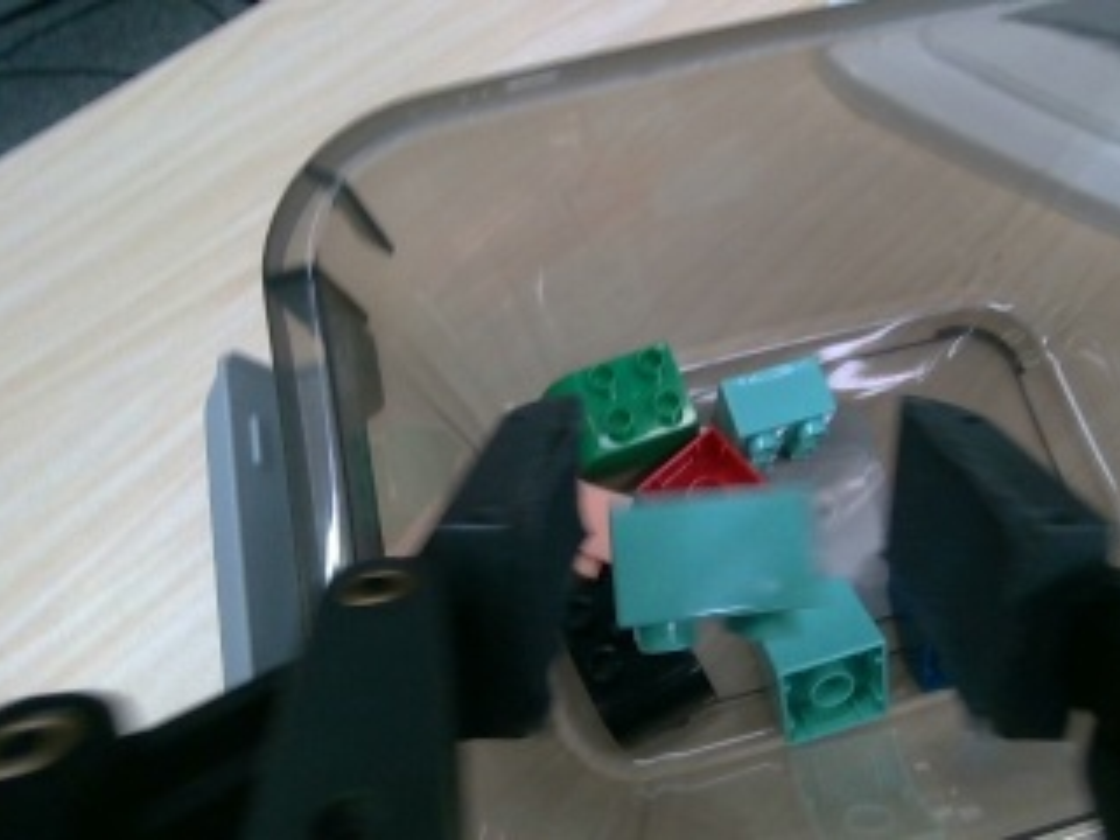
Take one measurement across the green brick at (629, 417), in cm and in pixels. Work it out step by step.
True size ≈ 3.6 cm
Edges: (605, 361), (650, 464)
Size in the image = √((650 - 605)² + (464 - 361)²) = 112 px
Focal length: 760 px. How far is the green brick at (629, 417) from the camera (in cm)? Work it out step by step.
Depth = focal length · true size / size in the image = 760 · 3.6 / 112 = 24.4 cm
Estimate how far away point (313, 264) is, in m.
0.142
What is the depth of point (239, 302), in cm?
28.2
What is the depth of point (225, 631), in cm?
13.7
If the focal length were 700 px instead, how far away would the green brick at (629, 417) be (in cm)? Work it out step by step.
Depth = focal length · true size / size in the image = 700 · 3.6 / 112 = 22.5 cm
